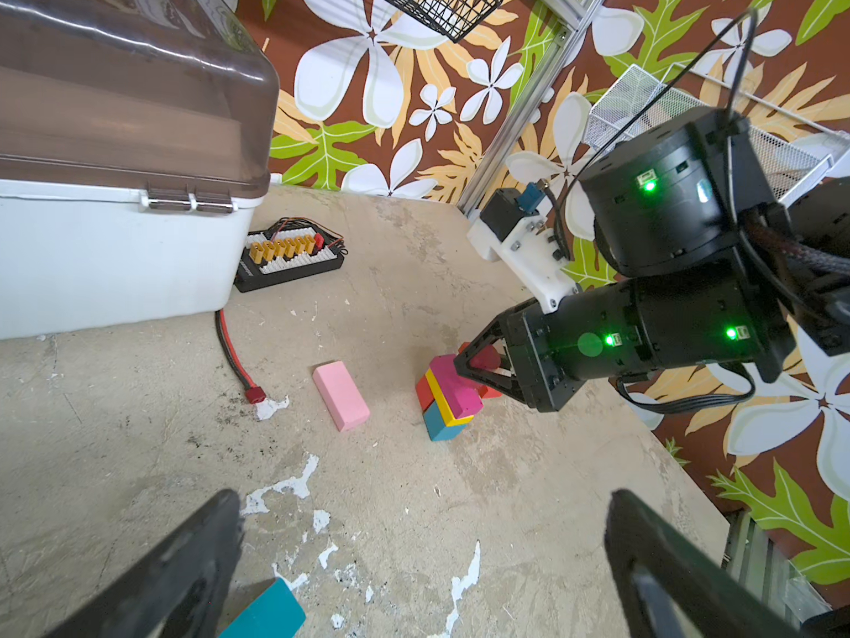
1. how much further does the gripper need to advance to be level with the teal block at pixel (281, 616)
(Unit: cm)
around 6 cm
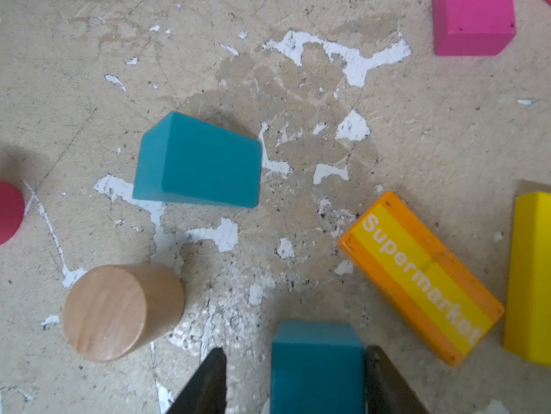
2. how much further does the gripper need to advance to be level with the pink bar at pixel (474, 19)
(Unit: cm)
around 8 cm
